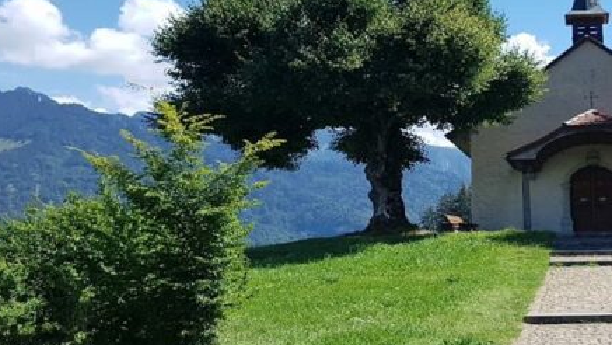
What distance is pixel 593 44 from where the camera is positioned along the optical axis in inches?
1392

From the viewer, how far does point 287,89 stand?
29016 millimetres

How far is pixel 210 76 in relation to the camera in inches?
1325

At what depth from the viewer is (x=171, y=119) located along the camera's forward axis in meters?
13.9

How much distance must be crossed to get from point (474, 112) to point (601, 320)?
18.3 m

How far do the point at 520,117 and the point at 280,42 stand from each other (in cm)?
1171

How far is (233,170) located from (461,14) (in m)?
17.9

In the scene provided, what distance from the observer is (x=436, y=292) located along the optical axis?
17252mm

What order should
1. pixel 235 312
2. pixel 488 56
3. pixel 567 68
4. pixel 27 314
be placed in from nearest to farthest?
1. pixel 27 314
2. pixel 235 312
3. pixel 488 56
4. pixel 567 68

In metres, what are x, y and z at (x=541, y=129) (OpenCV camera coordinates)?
(9.75, -1.80, 35.45)

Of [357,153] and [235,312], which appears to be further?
[357,153]

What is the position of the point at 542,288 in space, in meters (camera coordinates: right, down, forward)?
(5.13, 2.52, 18.49)

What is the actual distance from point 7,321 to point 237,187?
137 inches

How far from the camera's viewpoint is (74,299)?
13.0 meters

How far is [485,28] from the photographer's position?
3001 cm

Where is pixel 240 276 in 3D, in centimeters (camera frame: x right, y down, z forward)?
(-97, 159, 1359)

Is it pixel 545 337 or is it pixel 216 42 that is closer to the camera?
pixel 545 337

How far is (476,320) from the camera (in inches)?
559

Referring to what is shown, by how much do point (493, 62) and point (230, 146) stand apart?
10.5m

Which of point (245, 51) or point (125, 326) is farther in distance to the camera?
point (245, 51)

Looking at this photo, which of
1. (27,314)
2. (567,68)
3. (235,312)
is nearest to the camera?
(27,314)

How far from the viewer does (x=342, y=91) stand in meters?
28.3

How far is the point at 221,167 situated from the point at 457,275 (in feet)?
27.6
